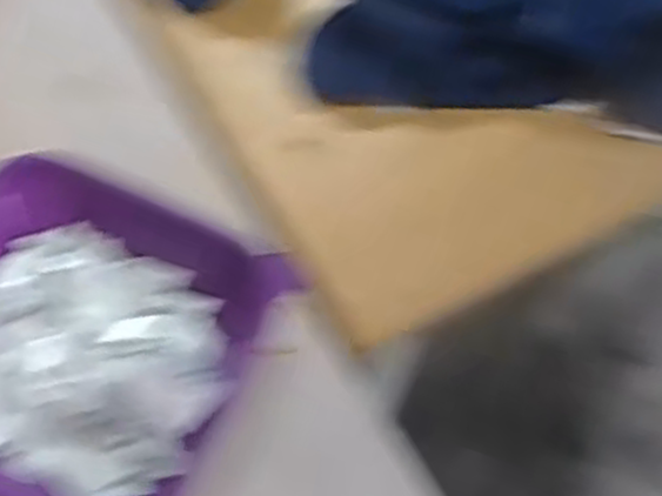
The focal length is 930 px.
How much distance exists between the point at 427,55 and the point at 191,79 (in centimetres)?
15.1

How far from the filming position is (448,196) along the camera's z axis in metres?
0.573

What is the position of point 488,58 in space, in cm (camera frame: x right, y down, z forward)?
(9.6, -11.7, 60.8)

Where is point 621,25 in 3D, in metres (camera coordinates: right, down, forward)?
(0.176, -0.136, 0.611)

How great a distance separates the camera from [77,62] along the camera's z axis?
60.2cm

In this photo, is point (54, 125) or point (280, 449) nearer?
point (280, 449)

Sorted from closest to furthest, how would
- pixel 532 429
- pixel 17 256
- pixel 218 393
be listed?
pixel 218 393 < pixel 17 256 < pixel 532 429

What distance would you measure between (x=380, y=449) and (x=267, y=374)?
0.237 ft

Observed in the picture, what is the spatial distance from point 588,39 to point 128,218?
1.002 feet

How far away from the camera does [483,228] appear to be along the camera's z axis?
21.94 inches

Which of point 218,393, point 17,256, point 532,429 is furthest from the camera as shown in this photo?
point 532,429

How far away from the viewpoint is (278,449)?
1.607 feet

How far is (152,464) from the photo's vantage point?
0.456 metres

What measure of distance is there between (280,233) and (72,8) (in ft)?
0.703

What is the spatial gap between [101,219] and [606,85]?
12.61 inches

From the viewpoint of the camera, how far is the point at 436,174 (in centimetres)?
58.2

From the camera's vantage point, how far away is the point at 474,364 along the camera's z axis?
945mm

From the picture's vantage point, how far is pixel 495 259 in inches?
21.51

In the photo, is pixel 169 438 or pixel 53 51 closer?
pixel 169 438

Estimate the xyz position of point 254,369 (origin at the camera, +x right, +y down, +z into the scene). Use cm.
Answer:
(-4.2, 6.6, 50.5)

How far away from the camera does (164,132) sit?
0.591 meters

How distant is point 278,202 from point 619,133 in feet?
0.696

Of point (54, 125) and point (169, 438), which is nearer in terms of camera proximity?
point (169, 438)
